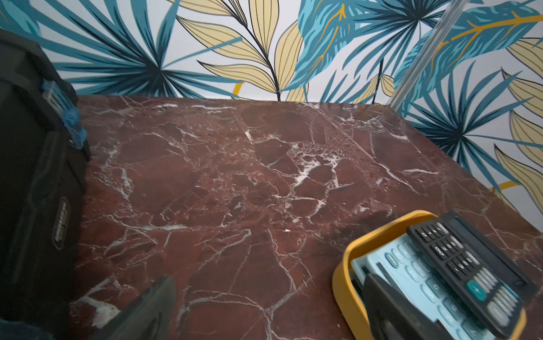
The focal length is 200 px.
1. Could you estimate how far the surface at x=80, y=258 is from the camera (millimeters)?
approximately 245 mm
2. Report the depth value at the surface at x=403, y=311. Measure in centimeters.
approximately 7.0 cm
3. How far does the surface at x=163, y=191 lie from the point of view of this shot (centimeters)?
approximately 33.3 cm
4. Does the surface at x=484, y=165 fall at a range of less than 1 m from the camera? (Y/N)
Y
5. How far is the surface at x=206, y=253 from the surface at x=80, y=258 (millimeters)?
approximately 154 mm
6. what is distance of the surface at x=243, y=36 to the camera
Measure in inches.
approximately 20.4 in
